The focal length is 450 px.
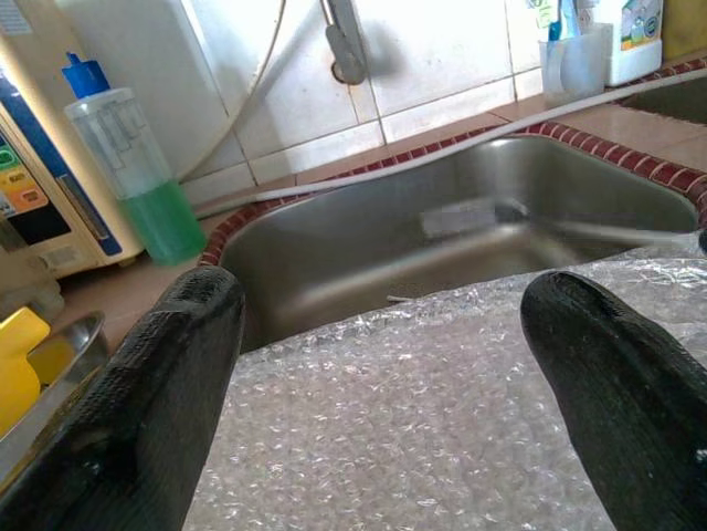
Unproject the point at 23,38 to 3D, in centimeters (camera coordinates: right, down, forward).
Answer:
(-28.4, -19.2, 37.8)

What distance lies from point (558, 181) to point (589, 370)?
45.7cm

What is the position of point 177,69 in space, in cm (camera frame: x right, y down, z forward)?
(-21.7, -23.4, 53.3)

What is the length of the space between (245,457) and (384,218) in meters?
0.398

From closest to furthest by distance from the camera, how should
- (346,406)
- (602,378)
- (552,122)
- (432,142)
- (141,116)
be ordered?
(602,378) < (346,406) < (141,116) < (552,122) < (432,142)

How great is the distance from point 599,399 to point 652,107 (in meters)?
0.583

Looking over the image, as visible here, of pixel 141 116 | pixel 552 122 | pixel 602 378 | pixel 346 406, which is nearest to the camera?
pixel 602 378

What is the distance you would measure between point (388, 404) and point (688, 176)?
0.293 m

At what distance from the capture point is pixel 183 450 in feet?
0.231

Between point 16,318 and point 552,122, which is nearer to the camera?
point 16,318

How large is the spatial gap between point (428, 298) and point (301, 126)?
406 mm

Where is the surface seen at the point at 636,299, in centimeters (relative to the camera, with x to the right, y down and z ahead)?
(13.2, 1.7, 21.0)

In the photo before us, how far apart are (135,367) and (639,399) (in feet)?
0.238

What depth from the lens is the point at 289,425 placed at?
8.09 inches

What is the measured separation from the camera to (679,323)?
191mm

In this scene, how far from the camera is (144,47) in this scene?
0.519 m

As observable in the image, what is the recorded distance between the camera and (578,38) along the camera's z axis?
1.572 feet

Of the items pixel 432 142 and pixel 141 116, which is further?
pixel 432 142

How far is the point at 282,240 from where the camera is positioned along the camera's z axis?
546 millimetres

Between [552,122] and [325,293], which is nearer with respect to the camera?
[552,122]

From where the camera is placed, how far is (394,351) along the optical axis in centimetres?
22.4

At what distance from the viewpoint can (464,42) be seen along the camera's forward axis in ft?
1.849

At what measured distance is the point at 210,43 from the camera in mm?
525
